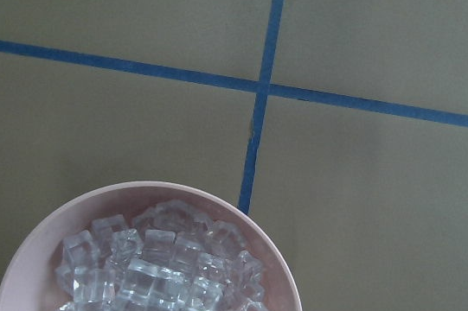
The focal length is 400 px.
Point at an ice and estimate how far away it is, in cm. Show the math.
Position in the image: (81, 252)
Endpoints: (63, 249), (98, 248)
Apparent size = √((98 - 63)² + (249 - 248)²) = 35 px
Real size ≈ 2.5 cm
Depth = focal length · real size / apparent size = 400 · 2.5 / 35 = 28.6 cm
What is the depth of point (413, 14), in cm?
35.2
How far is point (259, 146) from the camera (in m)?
0.35
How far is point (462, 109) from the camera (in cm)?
35.4
